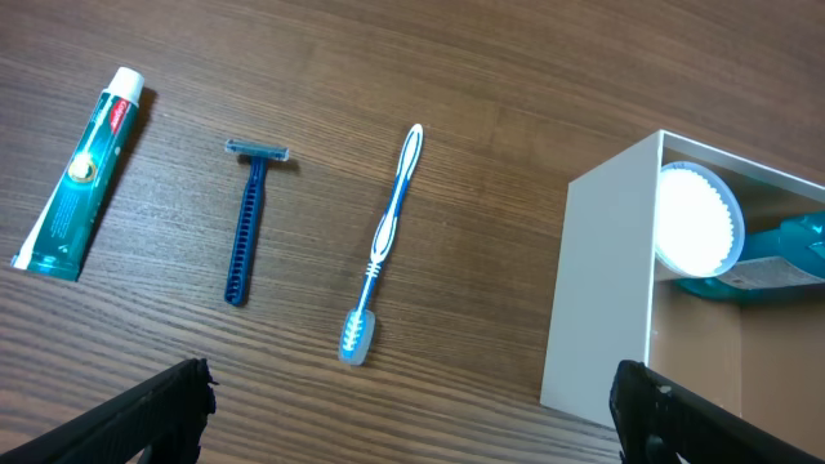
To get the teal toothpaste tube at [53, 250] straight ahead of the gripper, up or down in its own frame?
down

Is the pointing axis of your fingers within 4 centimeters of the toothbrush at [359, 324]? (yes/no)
no

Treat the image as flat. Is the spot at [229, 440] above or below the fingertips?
below

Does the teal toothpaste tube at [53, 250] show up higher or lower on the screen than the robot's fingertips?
higher

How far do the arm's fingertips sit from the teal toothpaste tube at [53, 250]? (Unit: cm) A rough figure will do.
28 centimeters

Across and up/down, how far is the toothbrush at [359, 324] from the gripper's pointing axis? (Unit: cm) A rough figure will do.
left: 4 centimeters; down: 10 centimeters

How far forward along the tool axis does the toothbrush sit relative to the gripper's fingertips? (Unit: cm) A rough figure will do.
15 centimeters

